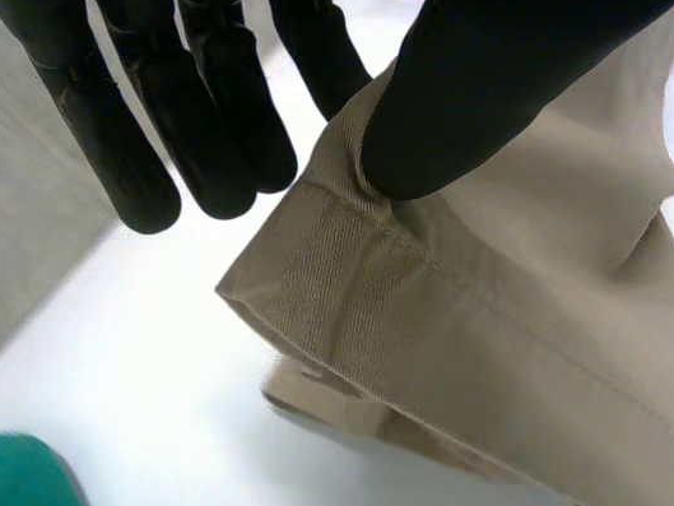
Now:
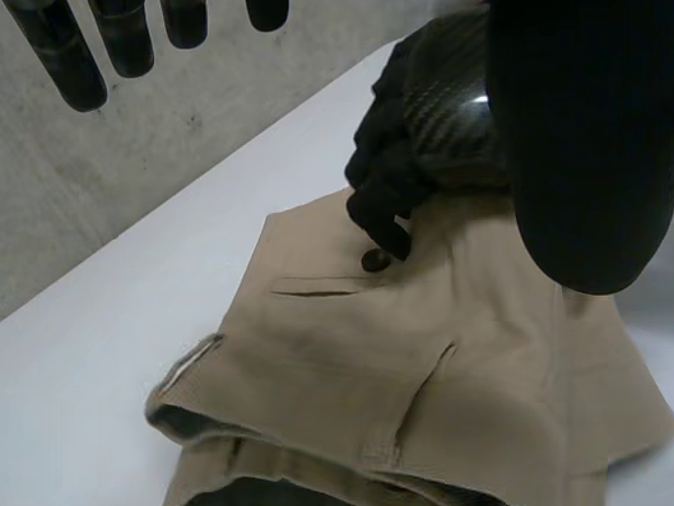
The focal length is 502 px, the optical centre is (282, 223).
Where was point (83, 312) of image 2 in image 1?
[127, 272]
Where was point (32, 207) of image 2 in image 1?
[55, 190]
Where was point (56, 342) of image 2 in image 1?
[111, 300]
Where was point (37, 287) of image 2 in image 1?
[75, 260]
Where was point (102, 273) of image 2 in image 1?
[132, 237]
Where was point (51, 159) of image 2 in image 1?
[62, 144]
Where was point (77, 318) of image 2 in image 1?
[122, 277]
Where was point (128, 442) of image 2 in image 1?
[201, 358]
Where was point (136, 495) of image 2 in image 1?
[221, 390]
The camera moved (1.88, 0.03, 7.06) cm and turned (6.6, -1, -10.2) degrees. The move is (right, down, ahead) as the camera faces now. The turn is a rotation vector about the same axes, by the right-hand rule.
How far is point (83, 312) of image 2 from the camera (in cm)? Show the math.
Same point in image 1: (127, 272)
Lens distortion: small
Without the rotation = (127, 272) rotated by (-6.6, 1, 10.2) degrees = (123, 303)
Parallax in x = 123 − 83 = 40 px
Pixels from centre = 123 − 282 = -159 px
Depth = (focal length × move right − pixels from centre × move ahead) / parallax = (502 × 1.88 − (-159) × 7.06) / 40 = (943.76 − (-1122.54)) / 40 = 2066.3 / 40 = 51.7 cm
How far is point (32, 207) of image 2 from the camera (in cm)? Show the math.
Same point in image 1: (55, 190)
Lens distortion: small
Without the rotation = (55, 190) rotated by (-6.6, 1, 10.2) degrees = (71, 209)
Parallax in x = 71 − 32 = 39 px
Pixels from centre = 71 − 282 = -211 px
Depth = (focal length × move right − pixels from centre × move ahead) / parallax = (502 × 1.88 − (-211) × 7.06) / 39 = (943.76 − (-1489.66)) / 39 = 2433.42 / 39 = 62.4 cm
